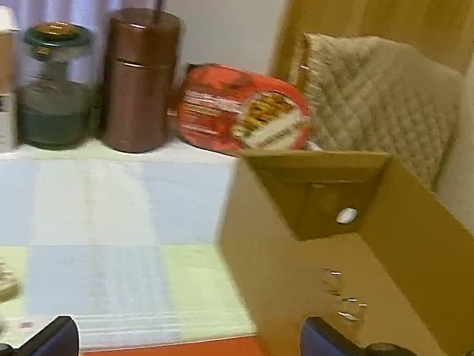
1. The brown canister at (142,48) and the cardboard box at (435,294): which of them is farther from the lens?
the brown canister
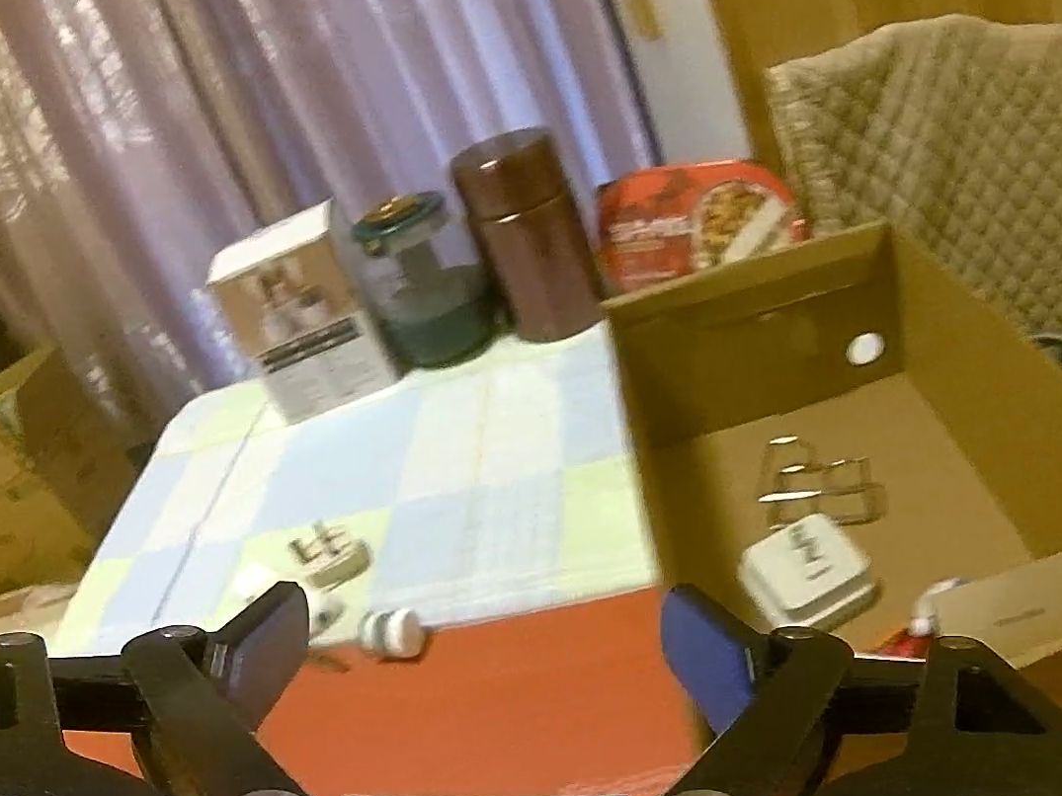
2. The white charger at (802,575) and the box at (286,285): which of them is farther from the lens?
the box
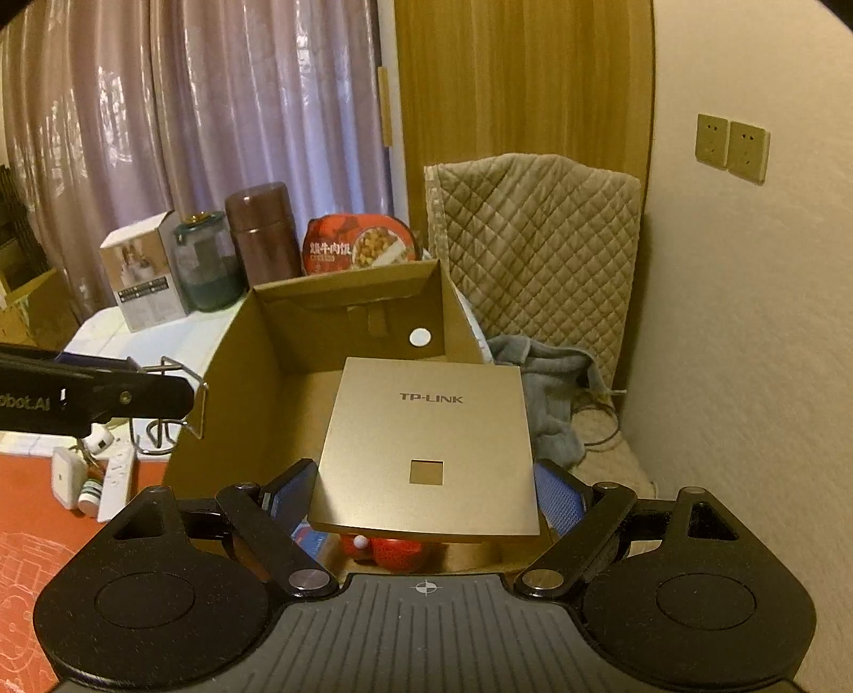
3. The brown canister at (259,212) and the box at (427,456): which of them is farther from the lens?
the brown canister
